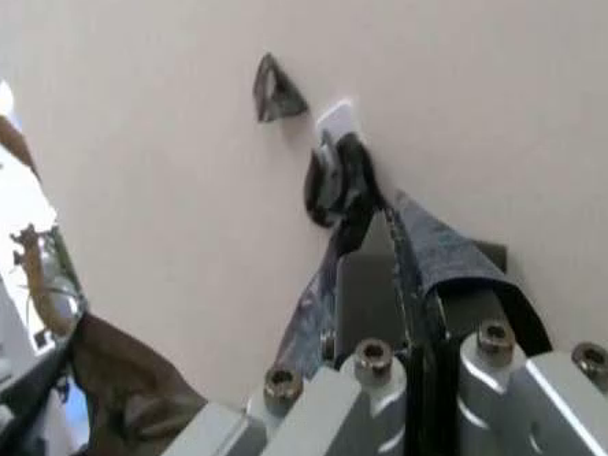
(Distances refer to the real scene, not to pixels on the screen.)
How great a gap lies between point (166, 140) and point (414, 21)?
0.356m

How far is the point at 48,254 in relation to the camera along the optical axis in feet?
4.126

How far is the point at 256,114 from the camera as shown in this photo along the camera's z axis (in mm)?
519

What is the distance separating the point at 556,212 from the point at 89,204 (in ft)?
2.178

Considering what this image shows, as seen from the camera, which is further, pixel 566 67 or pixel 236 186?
pixel 236 186

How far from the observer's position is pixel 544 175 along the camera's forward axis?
0.366 m

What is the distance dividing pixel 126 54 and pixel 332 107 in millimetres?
313

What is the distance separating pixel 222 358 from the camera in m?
0.645

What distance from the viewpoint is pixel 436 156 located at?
1.362 ft

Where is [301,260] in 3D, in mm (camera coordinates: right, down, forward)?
(-1, 29, 530)

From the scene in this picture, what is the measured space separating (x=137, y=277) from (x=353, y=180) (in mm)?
426

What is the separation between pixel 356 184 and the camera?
1.379ft

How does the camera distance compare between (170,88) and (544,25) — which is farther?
(170,88)

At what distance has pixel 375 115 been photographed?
440 mm

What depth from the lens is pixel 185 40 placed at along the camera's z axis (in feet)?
1.818

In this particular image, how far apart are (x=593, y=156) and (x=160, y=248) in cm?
55.2

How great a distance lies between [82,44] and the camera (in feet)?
2.150

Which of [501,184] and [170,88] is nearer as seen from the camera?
[501,184]

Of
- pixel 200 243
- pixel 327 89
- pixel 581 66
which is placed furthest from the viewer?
pixel 200 243

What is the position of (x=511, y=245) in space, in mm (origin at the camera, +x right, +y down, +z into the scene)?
(192, 12, 393)

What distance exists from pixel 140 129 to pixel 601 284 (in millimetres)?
570

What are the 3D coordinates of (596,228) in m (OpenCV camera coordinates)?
(0.247, 0.000, 0.350)

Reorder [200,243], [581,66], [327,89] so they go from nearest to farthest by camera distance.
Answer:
[581,66] < [327,89] < [200,243]
